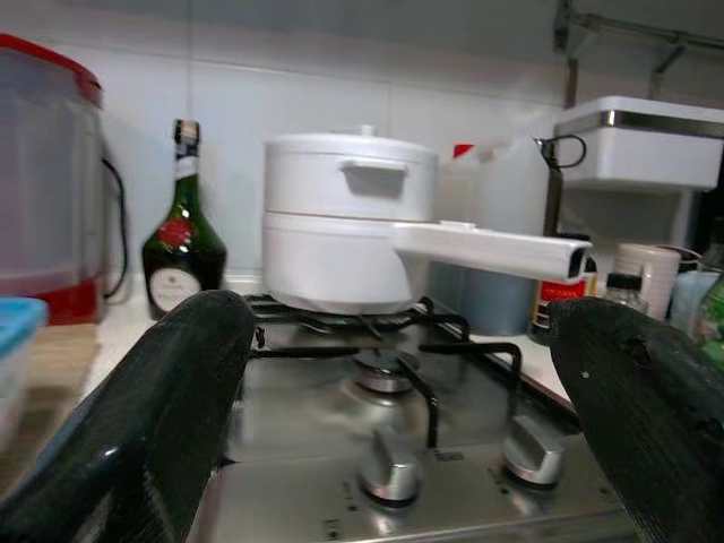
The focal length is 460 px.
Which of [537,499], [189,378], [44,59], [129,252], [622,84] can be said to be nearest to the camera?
[189,378]

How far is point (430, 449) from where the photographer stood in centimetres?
25.9

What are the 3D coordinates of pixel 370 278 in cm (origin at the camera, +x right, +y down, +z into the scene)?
(0.9, 1.2, 43.8)

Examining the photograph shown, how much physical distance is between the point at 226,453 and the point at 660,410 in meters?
0.234

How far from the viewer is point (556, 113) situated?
2.462 ft

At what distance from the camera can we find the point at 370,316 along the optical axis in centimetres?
45.7

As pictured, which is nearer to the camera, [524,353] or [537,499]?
[537,499]

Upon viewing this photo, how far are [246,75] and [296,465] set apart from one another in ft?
1.801

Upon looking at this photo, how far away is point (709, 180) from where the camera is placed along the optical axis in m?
0.673

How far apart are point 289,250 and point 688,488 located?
40.5cm

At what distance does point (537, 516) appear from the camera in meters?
0.219

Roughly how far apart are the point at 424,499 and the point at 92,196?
46.6 centimetres

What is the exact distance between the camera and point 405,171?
43.2 cm

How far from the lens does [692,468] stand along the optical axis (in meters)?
0.062

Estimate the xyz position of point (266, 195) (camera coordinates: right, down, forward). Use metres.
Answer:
(-0.100, -0.075, 0.480)

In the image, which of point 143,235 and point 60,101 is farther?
point 143,235

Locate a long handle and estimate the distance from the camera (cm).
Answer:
[487, 247], 37.9 cm

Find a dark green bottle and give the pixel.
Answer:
[180, 256]

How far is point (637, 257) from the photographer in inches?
23.94
